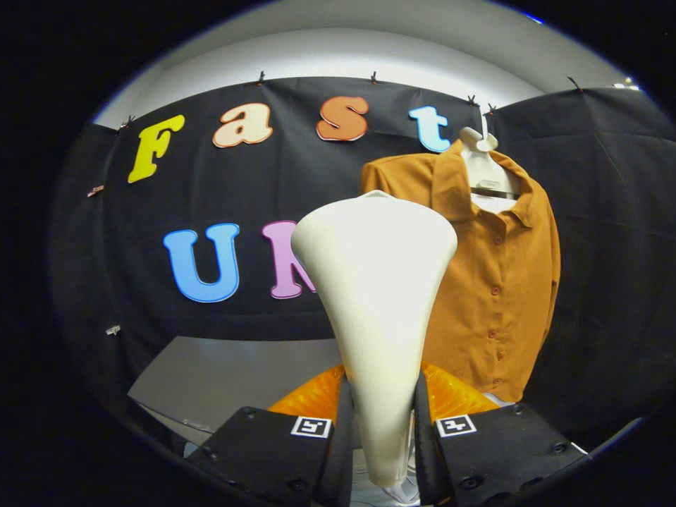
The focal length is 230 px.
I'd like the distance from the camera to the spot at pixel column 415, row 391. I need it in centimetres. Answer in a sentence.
Seen from the camera, the spot at pixel column 415, row 391 lies at a depth of 9.6 cm.
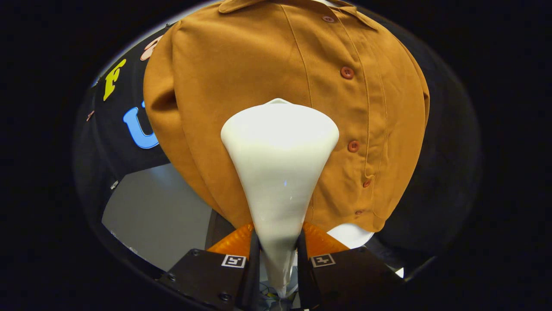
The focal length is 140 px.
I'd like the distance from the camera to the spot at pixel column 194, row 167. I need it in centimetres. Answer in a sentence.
Seen from the camera, the spot at pixel column 194, row 167 lies at a depth of 14.6 cm.
